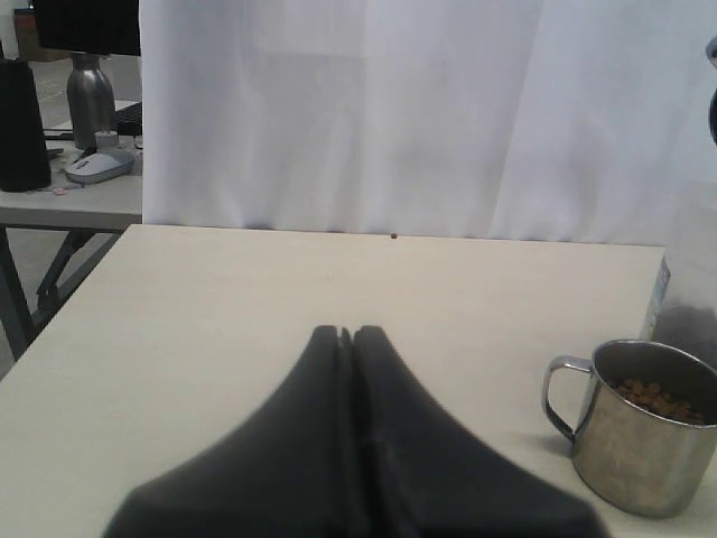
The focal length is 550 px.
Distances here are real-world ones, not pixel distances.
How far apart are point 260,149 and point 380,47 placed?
0.176 metres

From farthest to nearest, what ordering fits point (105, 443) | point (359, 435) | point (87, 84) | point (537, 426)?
point (87, 84)
point (537, 426)
point (105, 443)
point (359, 435)

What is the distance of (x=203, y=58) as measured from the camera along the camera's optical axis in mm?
595

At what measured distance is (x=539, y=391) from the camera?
1.446 feet

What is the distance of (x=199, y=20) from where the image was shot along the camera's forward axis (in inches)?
22.77

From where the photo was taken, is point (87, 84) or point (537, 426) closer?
point (537, 426)

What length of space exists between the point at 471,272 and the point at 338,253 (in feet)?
0.498

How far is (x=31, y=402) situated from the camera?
399 mm

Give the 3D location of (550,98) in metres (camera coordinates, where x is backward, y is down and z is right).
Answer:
(-0.622, -0.164, 0.217)

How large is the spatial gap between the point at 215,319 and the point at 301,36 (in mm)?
309

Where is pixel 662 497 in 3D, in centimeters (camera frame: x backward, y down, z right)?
(-33.3, 15.1, 18.3)

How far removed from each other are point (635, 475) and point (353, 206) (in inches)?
16.74

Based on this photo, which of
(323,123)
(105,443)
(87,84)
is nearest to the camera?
(105,443)

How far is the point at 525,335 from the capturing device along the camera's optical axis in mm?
510

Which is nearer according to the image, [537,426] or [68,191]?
[537,426]

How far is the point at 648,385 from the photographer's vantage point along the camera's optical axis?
1.241 ft

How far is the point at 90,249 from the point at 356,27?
0.660 m

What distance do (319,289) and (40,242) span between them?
765 mm

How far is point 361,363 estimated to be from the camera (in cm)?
9.7

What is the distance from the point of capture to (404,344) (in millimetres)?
486

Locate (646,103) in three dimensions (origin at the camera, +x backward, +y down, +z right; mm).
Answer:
(-629, -158, 328)

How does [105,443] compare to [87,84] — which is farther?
[87,84]

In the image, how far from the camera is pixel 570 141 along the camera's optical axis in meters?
0.646
